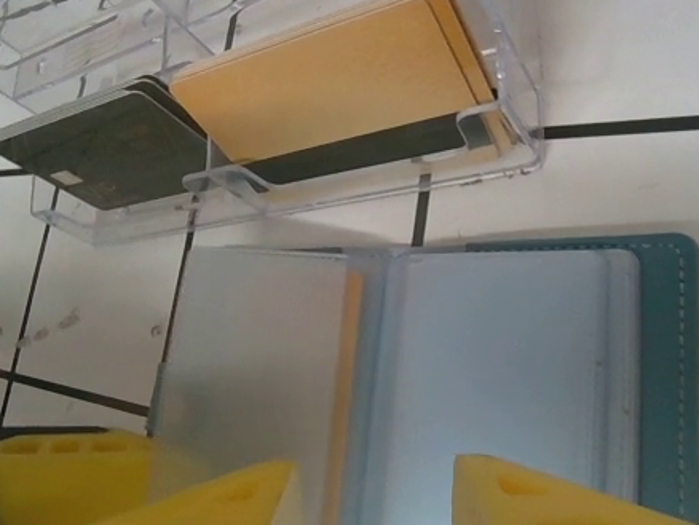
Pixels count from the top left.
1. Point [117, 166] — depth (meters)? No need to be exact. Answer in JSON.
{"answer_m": 0.23}
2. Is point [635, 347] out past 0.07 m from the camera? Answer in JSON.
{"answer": true}
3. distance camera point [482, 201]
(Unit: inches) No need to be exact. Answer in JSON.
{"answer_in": 7}
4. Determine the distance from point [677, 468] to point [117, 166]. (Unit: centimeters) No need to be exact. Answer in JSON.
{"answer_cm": 20}
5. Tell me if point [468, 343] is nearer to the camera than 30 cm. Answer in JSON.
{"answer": true}
